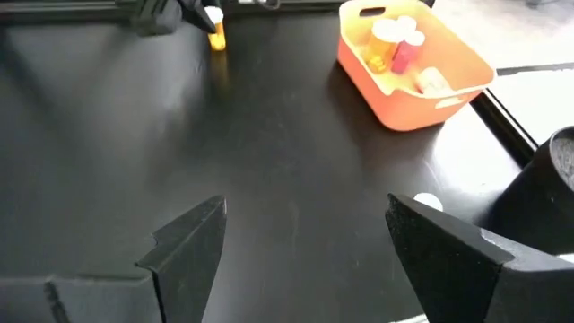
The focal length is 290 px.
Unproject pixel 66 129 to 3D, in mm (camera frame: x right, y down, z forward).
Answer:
(-255, -34, 337)

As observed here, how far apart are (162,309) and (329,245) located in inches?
9.79

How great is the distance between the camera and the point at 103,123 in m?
0.347

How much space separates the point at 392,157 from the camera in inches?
14.31

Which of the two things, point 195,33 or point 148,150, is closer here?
point 148,150

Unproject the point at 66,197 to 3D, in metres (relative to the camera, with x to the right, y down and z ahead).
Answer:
(-0.221, 0.040, 0.292)

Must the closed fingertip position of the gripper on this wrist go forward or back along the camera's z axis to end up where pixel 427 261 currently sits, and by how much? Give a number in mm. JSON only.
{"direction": "back", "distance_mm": 27}

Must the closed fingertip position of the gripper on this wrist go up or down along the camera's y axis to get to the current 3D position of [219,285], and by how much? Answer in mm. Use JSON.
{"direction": "down", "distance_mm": 96}

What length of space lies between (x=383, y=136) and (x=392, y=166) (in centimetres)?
4.5

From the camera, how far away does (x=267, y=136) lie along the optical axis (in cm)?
36.1

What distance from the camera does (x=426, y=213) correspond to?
0.281 ft

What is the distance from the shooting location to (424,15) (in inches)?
17.01

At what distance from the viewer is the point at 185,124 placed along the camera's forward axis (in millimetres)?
359

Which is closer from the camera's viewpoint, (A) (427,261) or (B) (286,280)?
(A) (427,261)

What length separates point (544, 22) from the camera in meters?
2.250

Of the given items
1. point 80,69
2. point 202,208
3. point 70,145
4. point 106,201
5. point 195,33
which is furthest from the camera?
point 195,33

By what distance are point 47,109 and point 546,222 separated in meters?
0.557

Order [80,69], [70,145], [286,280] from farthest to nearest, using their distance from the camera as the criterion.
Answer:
[80,69]
[70,145]
[286,280]

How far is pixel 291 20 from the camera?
1.679 ft

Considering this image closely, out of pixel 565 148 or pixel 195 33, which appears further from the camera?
pixel 195 33

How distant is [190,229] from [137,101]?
349 mm

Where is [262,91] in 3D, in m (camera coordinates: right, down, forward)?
(-0.032, -0.093, 0.405)

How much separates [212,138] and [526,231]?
14.04 inches

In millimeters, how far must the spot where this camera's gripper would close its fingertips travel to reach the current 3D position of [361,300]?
202

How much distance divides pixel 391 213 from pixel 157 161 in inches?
11.34

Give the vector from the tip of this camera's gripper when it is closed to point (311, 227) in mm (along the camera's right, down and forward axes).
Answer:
(17, 53, 193)

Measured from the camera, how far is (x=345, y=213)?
315 millimetres
